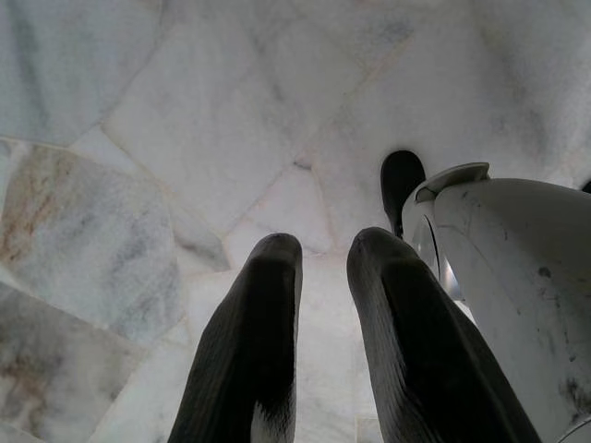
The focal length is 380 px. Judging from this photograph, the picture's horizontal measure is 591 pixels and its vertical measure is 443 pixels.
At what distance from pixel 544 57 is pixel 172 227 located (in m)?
0.652

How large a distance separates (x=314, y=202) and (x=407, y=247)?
1.788 feet

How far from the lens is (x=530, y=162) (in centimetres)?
57.2

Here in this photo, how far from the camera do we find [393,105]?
582 millimetres

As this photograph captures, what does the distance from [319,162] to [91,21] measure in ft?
1.467

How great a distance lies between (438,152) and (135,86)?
512mm

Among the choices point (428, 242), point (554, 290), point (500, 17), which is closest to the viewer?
point (554, 290)

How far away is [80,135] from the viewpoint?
66.6 centimetres

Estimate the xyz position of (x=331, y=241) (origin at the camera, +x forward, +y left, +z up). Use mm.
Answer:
(632, -57, -33)

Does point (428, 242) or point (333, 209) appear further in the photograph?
point (333, 209)

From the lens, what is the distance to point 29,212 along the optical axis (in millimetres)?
712

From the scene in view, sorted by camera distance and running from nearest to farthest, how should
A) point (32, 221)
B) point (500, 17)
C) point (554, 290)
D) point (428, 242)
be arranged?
point (554, 290)
point (428, 242)
point (500, 17)
point (32, 221)

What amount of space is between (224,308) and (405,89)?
1.909 ft

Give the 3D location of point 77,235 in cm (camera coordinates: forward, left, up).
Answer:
(70.7, 41.6, -2.6)

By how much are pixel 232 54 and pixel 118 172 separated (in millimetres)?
289

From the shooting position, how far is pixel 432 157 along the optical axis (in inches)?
23.10

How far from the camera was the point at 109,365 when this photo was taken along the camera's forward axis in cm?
74.3

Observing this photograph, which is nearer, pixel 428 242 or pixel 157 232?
pixel 428 242

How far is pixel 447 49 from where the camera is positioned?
0.559 m

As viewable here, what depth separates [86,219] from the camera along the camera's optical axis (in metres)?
0.698

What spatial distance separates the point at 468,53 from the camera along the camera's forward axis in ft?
1.826

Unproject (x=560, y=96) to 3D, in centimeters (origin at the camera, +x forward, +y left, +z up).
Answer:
(55.2, -39.2, 18.7)
